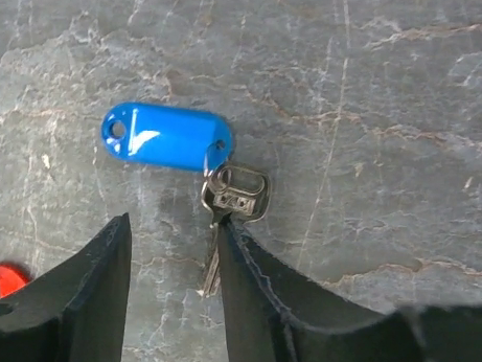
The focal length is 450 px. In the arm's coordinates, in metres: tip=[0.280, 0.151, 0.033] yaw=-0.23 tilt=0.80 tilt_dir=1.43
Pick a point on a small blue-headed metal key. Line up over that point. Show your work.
Small blue-headed metal key: at (179, 138)
Going straight down, the gripper lands at: (180, 211)
Offset right in the picture ≈ 0.001 m
Offset up in the picture ≈ 0.028 m
Picture right, in the arm's axes = (cos(yaw), sin(yaw)) = (cos(-0.23), sin(-0.23)) = (0.974, -0.228)
Picture up, in the arm's axes = (-sin(yaw), cos(yaw)) = (0.228, 0.974)
Move = offset right × picture right + offset up × picture up = 0.001 × (0.974, -0.228) + 0.028 × (0.228, 0.974) = (0.007, 0.027) m
Goal = tip + move = (0.280, 0.151) + (0.007, 0.027) = (0.287, 0.178) m
Length of the move = √(0.007² + 0.027²) = 0.028 m
Already lined up (within 0.02 m)? 0.028 ≥ 0.02, so no
